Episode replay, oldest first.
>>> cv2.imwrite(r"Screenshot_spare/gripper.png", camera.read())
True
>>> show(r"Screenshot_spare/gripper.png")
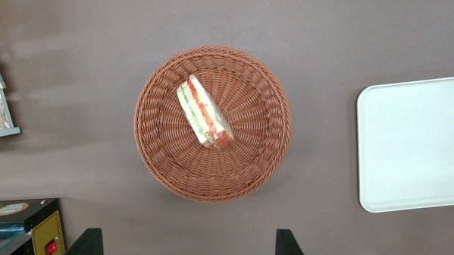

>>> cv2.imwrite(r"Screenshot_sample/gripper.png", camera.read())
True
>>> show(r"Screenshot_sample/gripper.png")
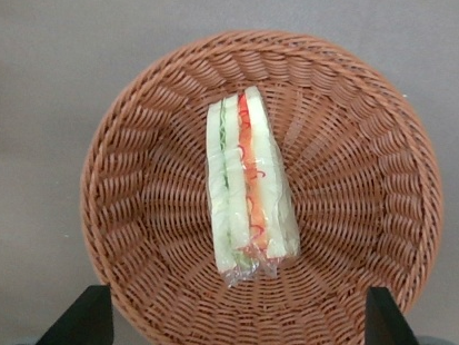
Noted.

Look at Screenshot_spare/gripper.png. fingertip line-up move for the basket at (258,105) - right by 102 mm, then up by 47 mm
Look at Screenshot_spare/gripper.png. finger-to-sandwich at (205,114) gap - 340 mm
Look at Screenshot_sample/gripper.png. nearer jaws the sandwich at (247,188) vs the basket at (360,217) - the sandwich
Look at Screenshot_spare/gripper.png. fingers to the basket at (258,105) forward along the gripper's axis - 429 mm
